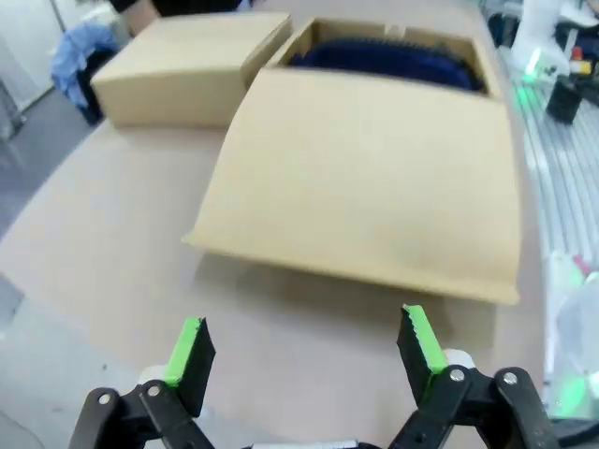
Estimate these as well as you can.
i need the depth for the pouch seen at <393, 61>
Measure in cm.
33 centimetres
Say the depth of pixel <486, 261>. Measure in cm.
20 centimetres
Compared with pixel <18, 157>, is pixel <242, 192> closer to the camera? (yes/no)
yes
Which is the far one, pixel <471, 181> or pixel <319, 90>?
pixel <319, 90>
